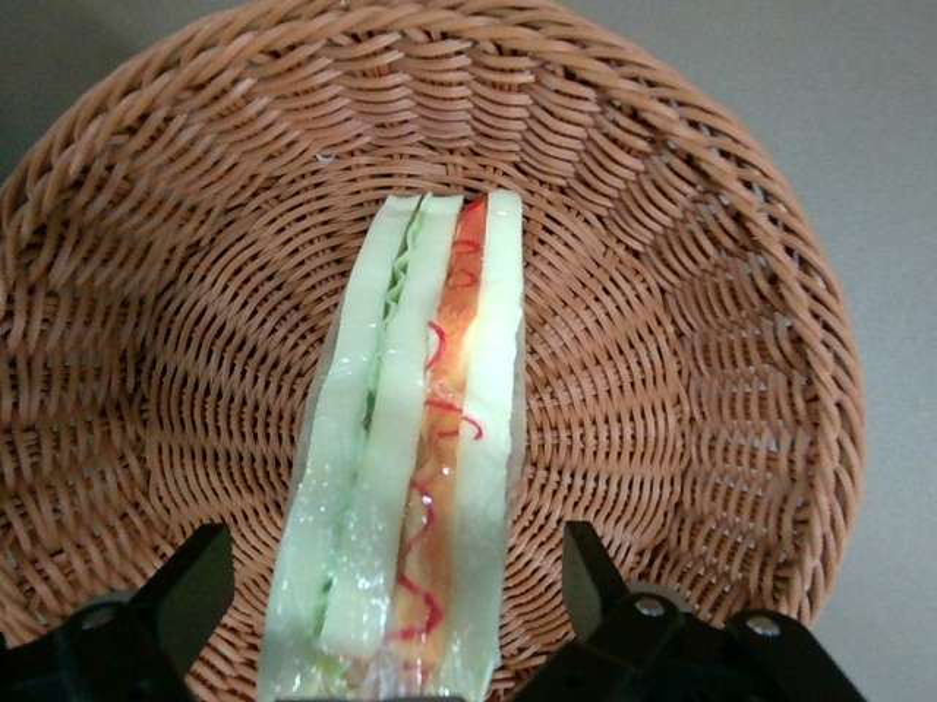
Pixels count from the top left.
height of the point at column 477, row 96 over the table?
Its height is 38 millimeters.
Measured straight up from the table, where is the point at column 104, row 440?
It's 20 millimeters up.
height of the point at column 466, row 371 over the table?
It's 81 millimeters up.
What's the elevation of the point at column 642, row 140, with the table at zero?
Its height is 49 millimeters.
